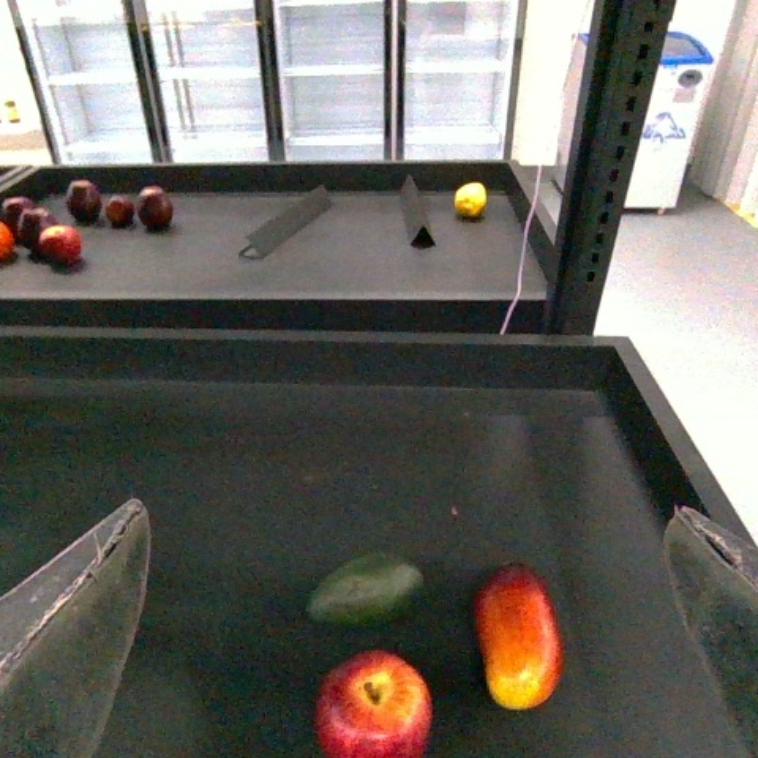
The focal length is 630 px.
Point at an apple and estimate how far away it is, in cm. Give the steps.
Location: (371, 705)
Edges: (318, 704), (431, 704)
Span in the image = 431 - 318 = 113 px
Physical span ~ 7.7 cm
Depth = focal length * physical span / span in the image = 630 * 7.7 / 113 = 42.9 cm
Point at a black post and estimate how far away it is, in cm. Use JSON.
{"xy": [591, 157], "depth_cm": 70.2}
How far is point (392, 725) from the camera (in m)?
0.403
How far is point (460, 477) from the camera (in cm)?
68.9
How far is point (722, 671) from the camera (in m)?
0.087
